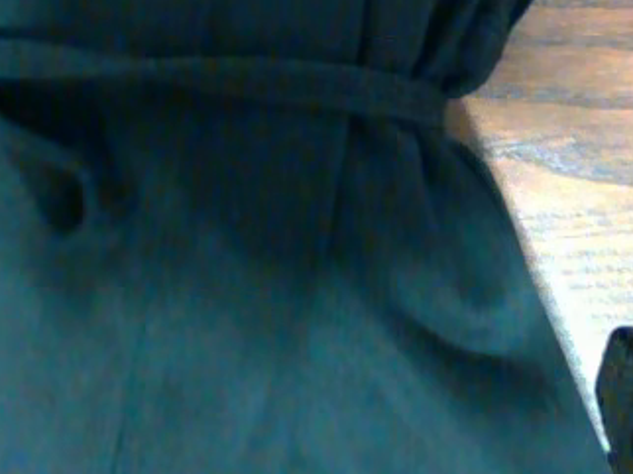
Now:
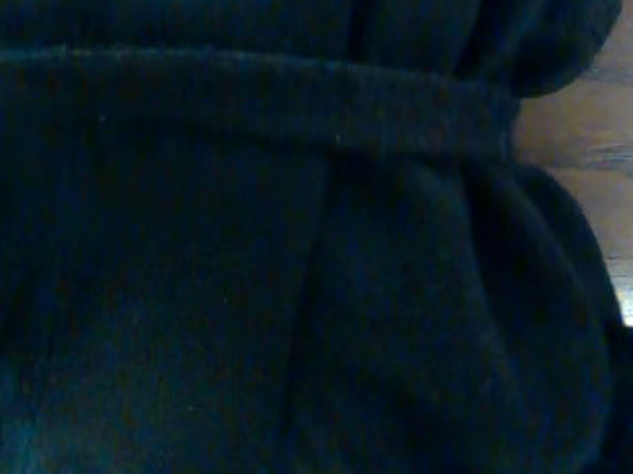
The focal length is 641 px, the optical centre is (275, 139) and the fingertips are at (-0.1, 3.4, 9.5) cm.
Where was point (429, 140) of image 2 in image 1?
[397, 111]
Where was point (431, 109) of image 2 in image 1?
[398, 93]
